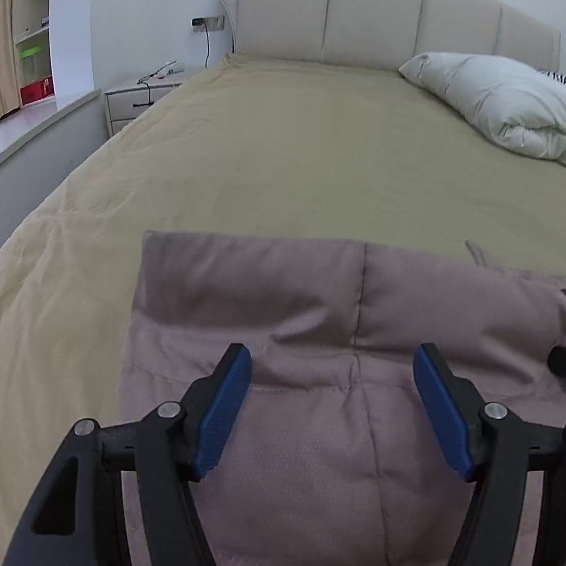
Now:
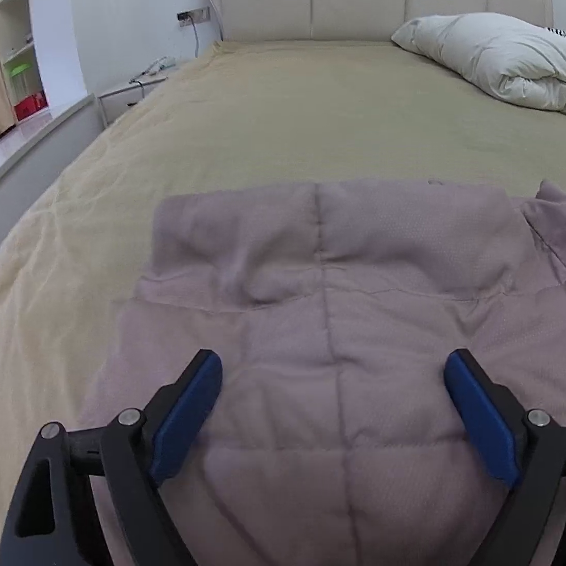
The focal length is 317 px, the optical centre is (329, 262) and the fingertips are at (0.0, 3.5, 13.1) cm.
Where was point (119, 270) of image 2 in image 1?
[135, 297]
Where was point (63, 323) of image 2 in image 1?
[77, 342]
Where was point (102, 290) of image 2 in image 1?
[118, 318]
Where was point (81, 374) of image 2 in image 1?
[99, 394]
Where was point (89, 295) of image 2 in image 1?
[105, 319]
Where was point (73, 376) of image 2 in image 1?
[90, 395]
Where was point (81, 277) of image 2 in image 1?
[95, 299]
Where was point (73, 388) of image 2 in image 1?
[90, 406]
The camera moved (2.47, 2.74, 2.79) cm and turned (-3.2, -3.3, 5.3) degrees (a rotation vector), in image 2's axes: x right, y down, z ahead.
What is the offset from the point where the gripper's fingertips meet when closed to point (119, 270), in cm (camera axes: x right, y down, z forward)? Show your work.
Match in image 1: (135, 297)
Lens distortion: too large to triangulate
Estimated depth ~ 24.0 cm
Right of the camera ~ -19.0 cm
Down from the camera ~ 0.7 cm
From the fingertips = (right, down, depth) - fingertips = (-19.0, 0.7, 24.0) - (0.0, 3.5, 13.1) = (-19.0, -2.8, 10.9) cm
Between the fingers? no
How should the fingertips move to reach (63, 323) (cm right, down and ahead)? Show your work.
Match in image 1: (77, 342)
Lens distortion: too large to triangulate
Estimated depth ~ 19.5 cm
Right of the camera ~ -22.9 cm
Down from the camera ~ 5.2 cm
From the fingertips = (right, down, depth) - fingertips = (-22.9, 5.2, 19.5) - (0.0, 3.5, 13.1) = (-22.9, 1.7, 6.4) cm
Between the fingers? no
